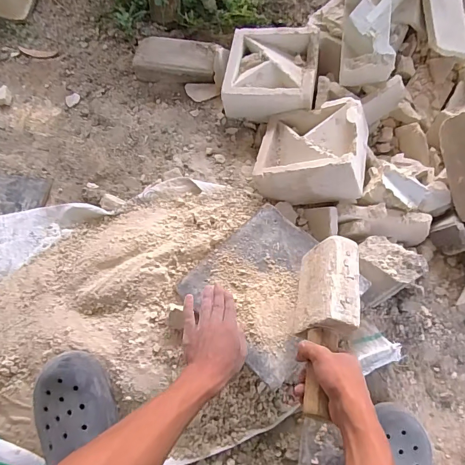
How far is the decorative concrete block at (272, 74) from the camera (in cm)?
86.6
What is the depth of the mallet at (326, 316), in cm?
53.0
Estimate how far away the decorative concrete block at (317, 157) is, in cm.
78.3
